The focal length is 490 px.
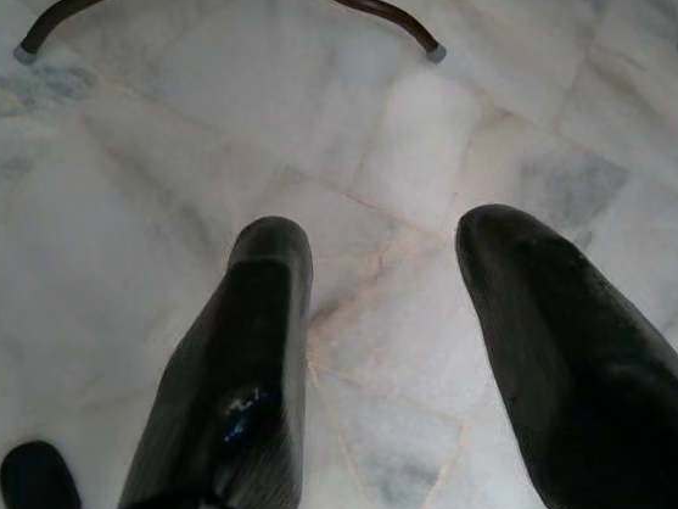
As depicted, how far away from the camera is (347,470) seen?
63.9 centimetres

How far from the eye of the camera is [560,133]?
2.673 ft

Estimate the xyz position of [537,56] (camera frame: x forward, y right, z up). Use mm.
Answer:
(845, 345, 344)

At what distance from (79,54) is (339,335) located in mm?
582

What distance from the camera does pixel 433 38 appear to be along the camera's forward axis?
774 mm

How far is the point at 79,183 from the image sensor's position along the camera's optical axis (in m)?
0.69

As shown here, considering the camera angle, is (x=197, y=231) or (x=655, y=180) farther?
(x=655, y=180)

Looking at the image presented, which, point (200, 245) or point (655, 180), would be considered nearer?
point (200, 245)

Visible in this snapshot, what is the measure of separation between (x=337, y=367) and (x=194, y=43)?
0.56m

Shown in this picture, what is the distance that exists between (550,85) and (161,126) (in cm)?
64.6

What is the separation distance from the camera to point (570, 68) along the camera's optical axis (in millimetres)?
846

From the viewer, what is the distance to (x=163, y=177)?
0.70 metres

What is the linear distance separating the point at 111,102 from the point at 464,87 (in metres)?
0.56

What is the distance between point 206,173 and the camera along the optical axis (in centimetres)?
71.4

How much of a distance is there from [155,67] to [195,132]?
13.1 centimetres

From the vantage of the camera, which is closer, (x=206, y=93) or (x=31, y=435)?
(x=31, y=435)

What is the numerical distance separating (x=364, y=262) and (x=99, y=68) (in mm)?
501

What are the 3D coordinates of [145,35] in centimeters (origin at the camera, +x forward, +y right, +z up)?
(77.0, -30.9, 34.7)

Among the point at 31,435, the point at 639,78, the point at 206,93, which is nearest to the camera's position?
the point at 31,435

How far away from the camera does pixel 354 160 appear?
0.75 m

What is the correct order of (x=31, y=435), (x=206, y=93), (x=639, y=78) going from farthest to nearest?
(x=639, y=78) → (x=206, y=93) → (x=31, y=435)

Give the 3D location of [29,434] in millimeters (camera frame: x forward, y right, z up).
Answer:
(606, -384, -223)

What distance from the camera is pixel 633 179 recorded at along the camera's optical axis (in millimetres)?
814
